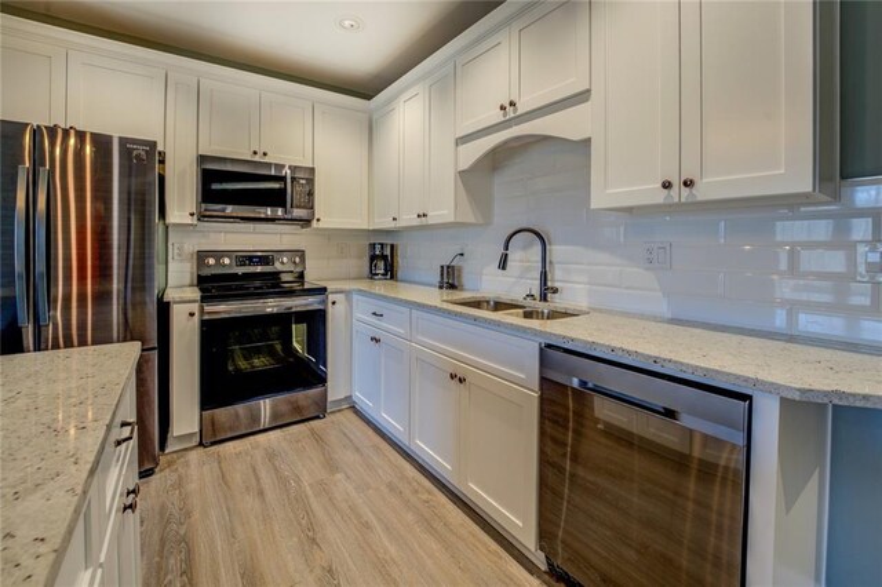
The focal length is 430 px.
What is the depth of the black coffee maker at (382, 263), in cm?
376.4
